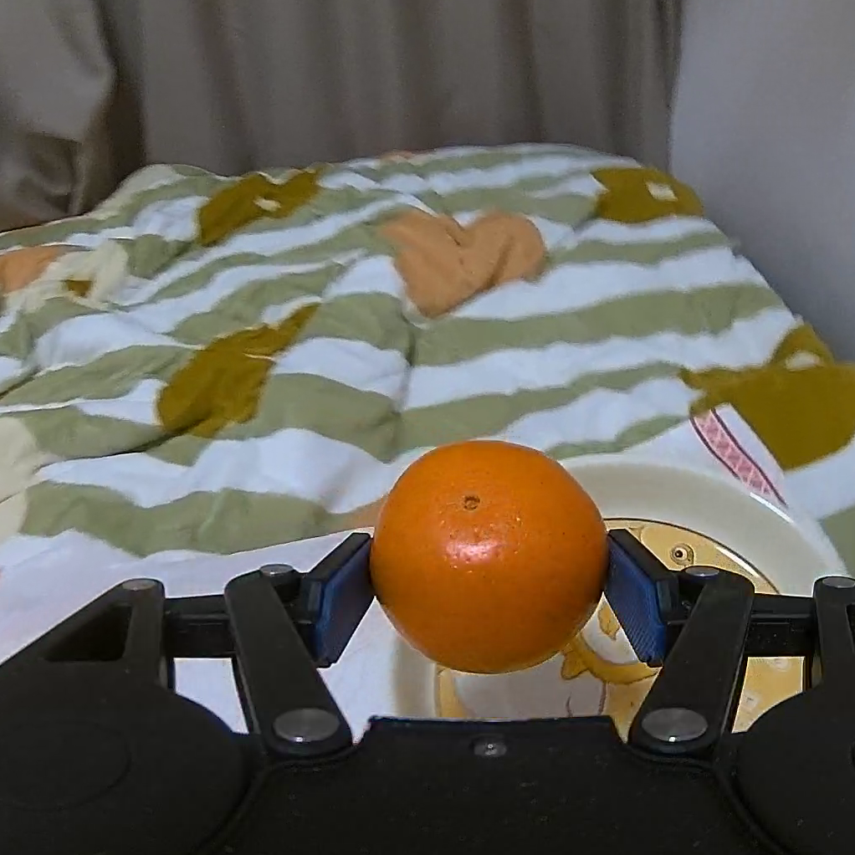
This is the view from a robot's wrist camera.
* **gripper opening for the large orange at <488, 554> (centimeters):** 5.3
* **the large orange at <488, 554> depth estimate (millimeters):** 125
